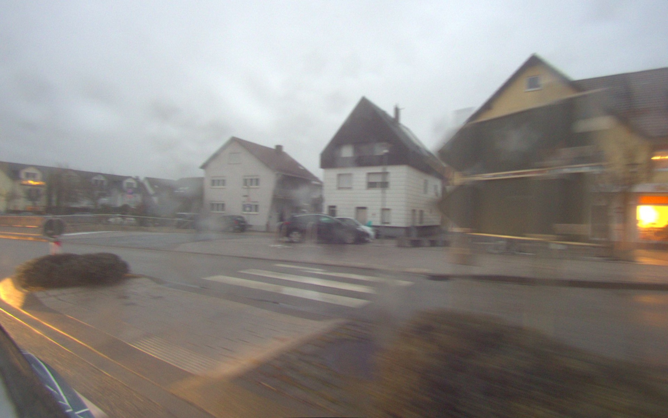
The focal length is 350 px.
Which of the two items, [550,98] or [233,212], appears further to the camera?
[233,212]

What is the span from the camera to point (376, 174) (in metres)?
31.8

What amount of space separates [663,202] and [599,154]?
2521 centimetres

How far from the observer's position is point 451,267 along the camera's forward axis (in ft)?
29.4

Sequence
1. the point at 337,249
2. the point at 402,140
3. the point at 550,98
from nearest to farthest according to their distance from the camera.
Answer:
the point at 550,98 < the point at 337,249 < the point at 402,140

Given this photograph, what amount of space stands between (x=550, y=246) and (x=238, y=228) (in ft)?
108

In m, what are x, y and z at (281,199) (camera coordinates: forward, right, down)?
(39.34, -5.37, -0.91)

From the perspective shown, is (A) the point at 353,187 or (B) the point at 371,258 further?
(A) the point at 353,187

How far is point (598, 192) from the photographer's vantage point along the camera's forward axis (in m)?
2.11

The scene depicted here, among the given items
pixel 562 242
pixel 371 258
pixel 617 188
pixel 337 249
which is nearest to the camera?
pixel 617 188

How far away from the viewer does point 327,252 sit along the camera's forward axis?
1242 centimetres

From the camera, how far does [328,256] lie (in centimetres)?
1112

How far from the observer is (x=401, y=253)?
1202cm

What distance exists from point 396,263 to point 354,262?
1228mm

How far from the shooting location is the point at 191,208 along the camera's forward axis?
58.7m

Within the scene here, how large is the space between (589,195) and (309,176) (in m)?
42.2

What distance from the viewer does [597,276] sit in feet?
24.8

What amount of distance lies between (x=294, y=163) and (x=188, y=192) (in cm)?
2253

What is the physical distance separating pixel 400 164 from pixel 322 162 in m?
8.01

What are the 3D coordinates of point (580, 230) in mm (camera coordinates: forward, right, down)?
(2183, 1581, 141)

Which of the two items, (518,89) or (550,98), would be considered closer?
(550,98)

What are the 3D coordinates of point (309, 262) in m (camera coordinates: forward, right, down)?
(9.93, -0.56, 1.52)

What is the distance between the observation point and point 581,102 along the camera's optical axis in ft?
7.22
